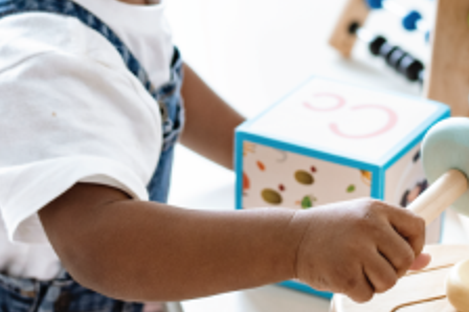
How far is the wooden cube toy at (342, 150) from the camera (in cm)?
65.5
